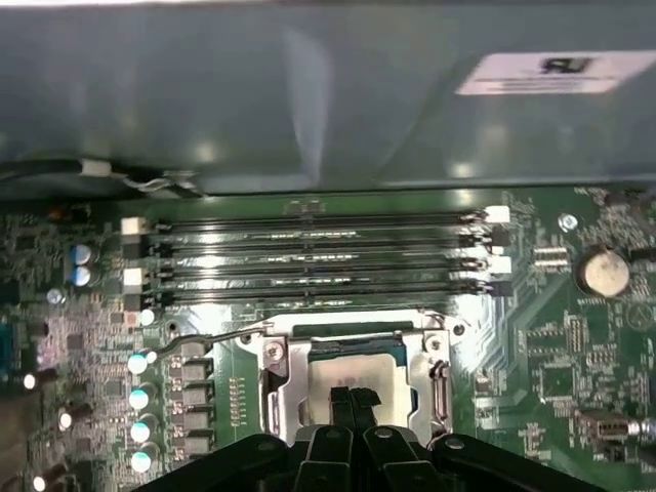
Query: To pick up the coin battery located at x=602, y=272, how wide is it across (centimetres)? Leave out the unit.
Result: 2.3
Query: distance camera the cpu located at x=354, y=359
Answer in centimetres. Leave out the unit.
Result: 17.2
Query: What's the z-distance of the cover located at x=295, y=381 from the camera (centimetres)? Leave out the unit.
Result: 17.0
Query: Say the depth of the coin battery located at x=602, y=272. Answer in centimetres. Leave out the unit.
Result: 17.7
